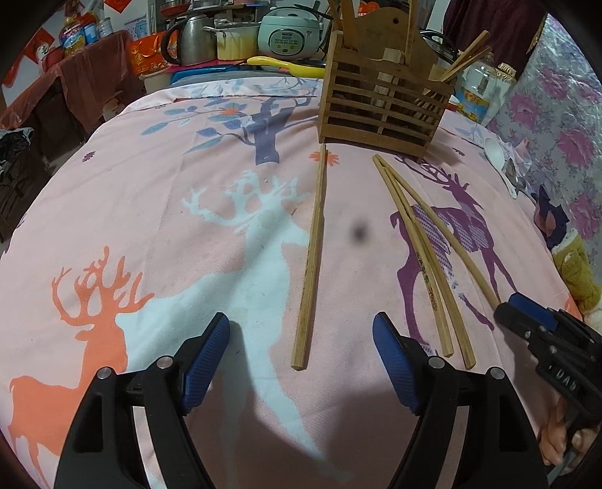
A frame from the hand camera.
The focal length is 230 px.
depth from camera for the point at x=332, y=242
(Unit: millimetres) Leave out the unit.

159

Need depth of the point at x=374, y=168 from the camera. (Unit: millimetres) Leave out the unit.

225

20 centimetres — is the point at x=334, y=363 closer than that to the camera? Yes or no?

yes

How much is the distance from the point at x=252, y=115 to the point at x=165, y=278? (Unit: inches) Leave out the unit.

9.6

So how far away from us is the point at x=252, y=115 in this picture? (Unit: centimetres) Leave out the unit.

26.2

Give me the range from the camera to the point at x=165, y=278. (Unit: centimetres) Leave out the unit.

12.6

